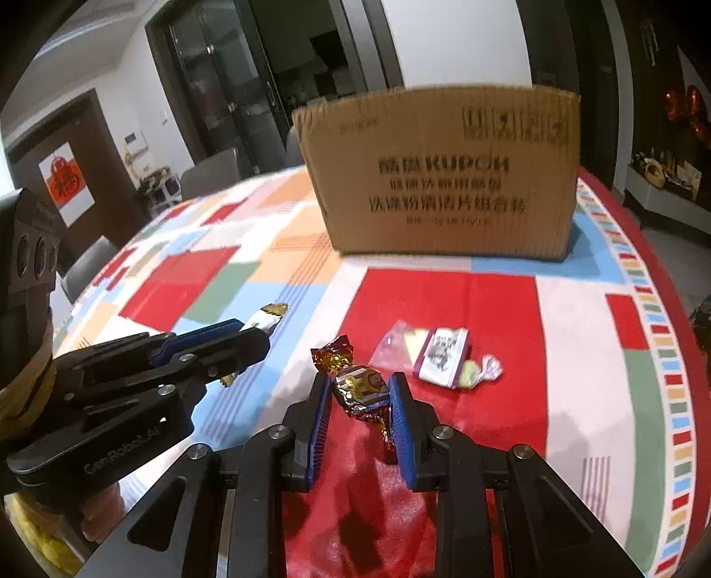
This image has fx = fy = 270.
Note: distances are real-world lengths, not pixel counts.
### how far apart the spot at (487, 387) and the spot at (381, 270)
Around 14.5 cm.

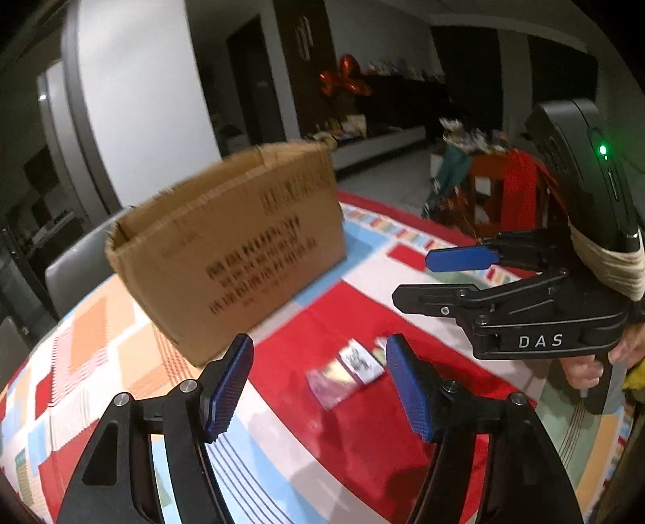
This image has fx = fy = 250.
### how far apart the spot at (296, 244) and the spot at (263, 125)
Around 305.5 cm.

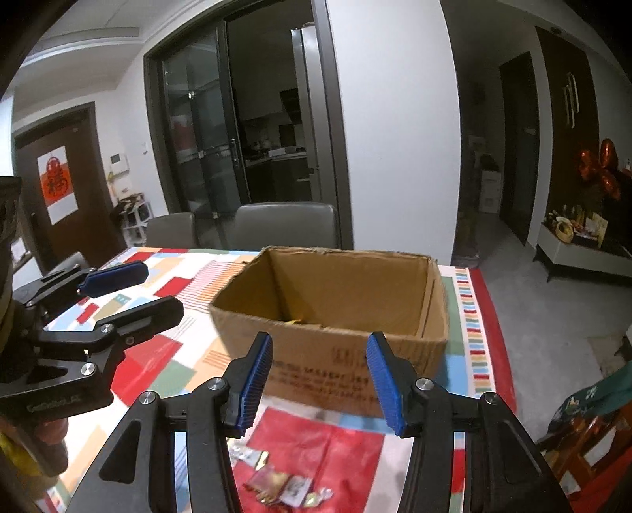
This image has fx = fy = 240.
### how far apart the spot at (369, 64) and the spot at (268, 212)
Around 91.5 cm.

